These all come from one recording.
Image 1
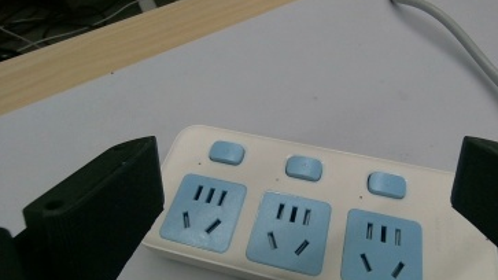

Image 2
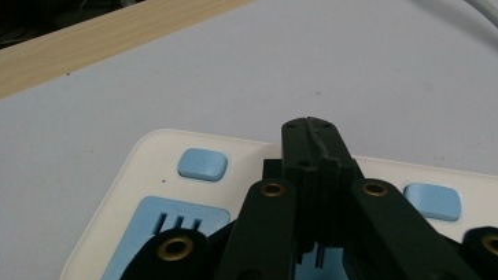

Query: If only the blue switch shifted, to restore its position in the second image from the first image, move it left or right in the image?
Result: left
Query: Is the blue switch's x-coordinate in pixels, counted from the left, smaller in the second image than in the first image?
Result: yes
